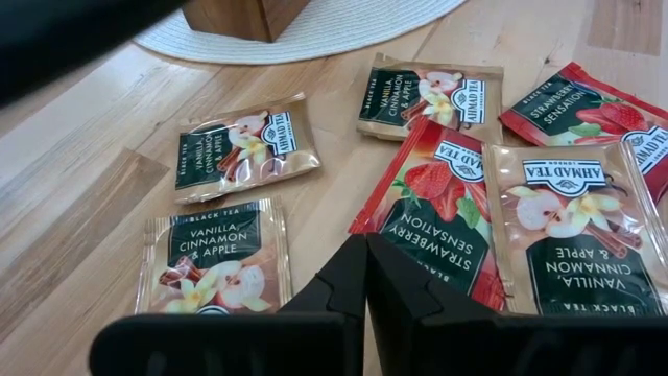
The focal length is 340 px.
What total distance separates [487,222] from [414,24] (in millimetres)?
167

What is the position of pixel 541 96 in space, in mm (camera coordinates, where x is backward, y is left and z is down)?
(-186, -113, -52)

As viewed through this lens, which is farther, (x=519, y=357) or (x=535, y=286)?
(x=535, y=286)

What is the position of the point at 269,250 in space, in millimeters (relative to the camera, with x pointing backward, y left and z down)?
(-156, 31, 27)

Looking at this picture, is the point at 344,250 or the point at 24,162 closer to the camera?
the point at 344,250

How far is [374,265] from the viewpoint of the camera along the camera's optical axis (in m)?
0.09

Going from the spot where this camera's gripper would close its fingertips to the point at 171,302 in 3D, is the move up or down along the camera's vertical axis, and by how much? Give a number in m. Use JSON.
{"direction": "down", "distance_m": 0.030}

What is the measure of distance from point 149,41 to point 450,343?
0.31 metres

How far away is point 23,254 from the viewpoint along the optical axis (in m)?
0.17

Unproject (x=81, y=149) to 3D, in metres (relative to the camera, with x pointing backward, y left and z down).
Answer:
(-0.218, 0.166, -0.027)

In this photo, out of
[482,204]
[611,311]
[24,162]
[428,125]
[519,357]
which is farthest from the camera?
[24,162]

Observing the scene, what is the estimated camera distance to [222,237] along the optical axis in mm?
159

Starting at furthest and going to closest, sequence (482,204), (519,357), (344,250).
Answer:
(482,204) > (344,250) > (519,357)

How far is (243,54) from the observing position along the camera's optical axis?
0.24 meters

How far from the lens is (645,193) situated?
0.464ft

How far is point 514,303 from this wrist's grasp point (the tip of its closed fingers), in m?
0.06

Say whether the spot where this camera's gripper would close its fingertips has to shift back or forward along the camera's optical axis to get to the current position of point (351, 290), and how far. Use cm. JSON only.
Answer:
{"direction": "back", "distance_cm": 4.2}

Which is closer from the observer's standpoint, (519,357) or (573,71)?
(519,357)

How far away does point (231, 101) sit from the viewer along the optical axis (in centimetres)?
22.6

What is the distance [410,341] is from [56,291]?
182 mm

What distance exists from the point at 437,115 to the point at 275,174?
0.305 feet

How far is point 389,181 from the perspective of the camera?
160 millimetres

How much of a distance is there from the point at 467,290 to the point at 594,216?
0.205ft

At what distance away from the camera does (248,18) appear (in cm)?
23.7

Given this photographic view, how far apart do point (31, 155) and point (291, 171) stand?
0.593 feet

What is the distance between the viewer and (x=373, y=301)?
88 millimetres

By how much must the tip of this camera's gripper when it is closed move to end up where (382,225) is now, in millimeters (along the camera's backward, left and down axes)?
(-39, -10, -4)
